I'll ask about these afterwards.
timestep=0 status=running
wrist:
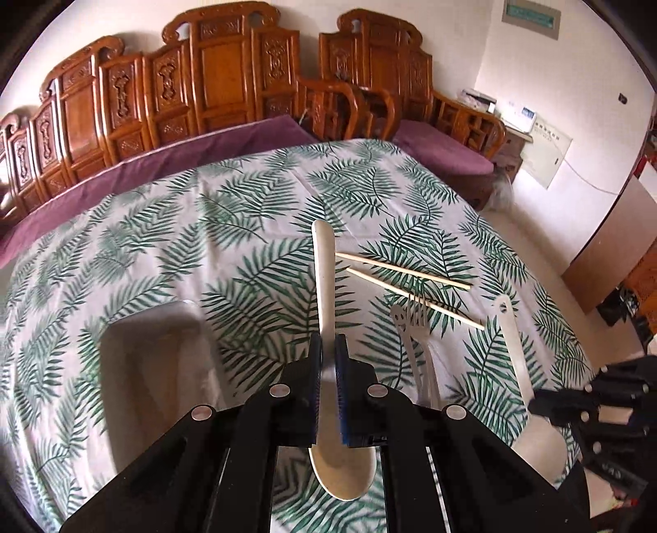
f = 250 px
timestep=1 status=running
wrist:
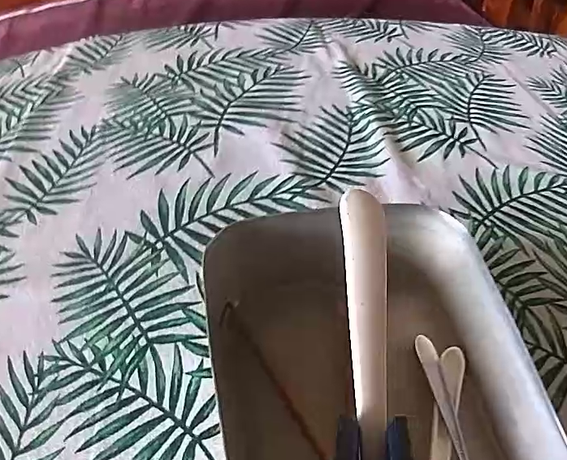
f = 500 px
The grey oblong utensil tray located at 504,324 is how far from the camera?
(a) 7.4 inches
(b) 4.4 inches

a

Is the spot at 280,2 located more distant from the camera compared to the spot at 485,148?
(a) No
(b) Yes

b

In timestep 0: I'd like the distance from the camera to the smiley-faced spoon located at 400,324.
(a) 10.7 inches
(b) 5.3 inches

a

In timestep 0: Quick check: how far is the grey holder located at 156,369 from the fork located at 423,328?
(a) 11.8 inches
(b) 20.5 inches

a

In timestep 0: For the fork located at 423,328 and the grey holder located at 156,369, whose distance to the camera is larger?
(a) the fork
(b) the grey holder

a

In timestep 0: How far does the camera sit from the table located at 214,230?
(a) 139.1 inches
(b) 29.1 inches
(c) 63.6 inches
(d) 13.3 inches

d

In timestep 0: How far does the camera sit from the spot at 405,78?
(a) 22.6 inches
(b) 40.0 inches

b

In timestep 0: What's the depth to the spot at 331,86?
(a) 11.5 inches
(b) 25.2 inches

b

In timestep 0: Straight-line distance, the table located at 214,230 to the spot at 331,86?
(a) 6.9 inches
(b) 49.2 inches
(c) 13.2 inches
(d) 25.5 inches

d

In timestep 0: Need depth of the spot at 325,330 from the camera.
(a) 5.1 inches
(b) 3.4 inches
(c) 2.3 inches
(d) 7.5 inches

a

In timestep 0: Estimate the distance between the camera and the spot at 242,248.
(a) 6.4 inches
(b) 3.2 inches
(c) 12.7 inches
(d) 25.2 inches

c

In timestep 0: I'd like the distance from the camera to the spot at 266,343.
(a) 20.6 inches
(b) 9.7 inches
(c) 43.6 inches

b

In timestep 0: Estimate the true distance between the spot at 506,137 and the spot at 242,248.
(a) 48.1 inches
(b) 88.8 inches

a

